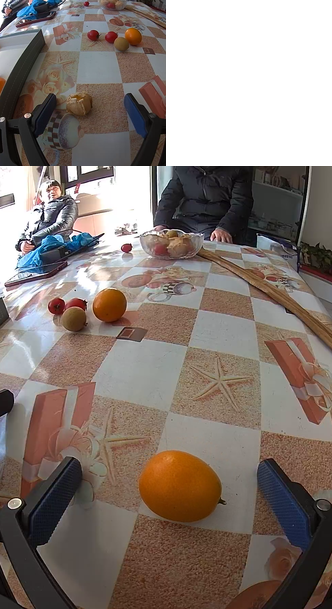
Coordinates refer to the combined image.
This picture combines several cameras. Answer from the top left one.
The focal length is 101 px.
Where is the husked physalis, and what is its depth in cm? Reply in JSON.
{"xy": [79, 103], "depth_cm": 9.0}
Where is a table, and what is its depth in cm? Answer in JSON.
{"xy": [97, 69], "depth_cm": 14.9}
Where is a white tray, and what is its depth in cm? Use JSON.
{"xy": [10, 42], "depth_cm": 19.1}
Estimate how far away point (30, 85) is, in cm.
12.9
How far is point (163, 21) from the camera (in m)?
0.300
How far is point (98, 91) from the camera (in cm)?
12.6
